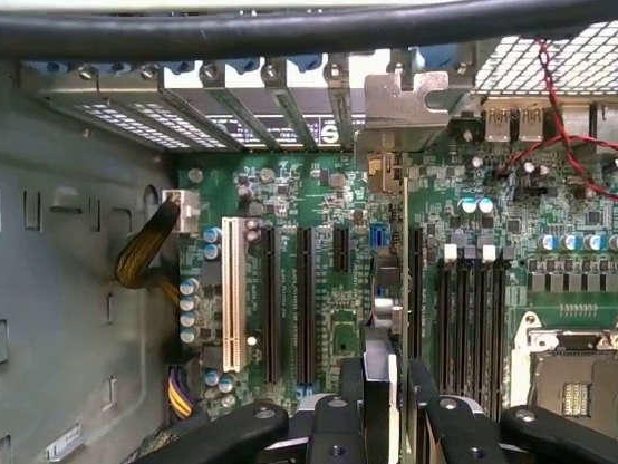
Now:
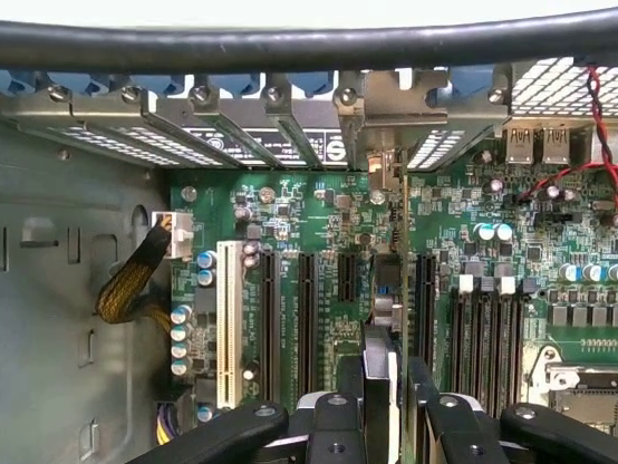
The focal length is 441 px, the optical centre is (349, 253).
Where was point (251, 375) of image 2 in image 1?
[254, 341]
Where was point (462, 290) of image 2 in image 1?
[447, 259]
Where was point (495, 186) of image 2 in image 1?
[476, 163]
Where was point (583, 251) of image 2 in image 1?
[560, 223]
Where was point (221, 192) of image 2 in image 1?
[225, 173]
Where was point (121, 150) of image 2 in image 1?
[135, 130]
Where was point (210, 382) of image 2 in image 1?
[216, 349]
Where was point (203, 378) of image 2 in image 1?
[210, 346]
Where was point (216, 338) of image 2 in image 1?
[222, 308]
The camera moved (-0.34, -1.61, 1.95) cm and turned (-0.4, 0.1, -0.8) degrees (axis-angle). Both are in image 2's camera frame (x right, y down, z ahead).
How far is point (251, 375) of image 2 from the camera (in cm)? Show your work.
Match in image 1: (254, 341)
Lens distortion: small
With the camera's turn undone = (254, 341) rotated by (0.4, -0.1, 0.8) degrees = (252, 336)
Disparity in y = 336 − 375 = -39 px
Pixels from centre = 336 − 253 = 83 px
Depth = (focal length × move down − pixels from centre × move ahead) ÷ disparity = (441 × (-1.61) − 83 × 1.95) ÷ (-39) = (-710.01 − 161.85) ÷ (-39) = -871.86 ÷ (-39) = 22.4 cm
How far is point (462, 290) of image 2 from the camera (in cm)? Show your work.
Match in image 1: (447, 259)
Lens distortion: small
With the camera's turn undone = (447, 259) rotated by (0.4, -0.1, 0.8) degrees = (446, 257)
Disparity in y = 257 − 290 = -33 px
Pixels from centre = 257 − 253 = 4 px
Depth = (focal length × move down − pixels from centre × move ahead) ÷ disparity = (441 × (-1.61) − 4 × 1.95) ÷ (-33) = (-710.01 − 7.8) ÷ (-33) = -717.81 ÷ (-33) = 21.8 cm
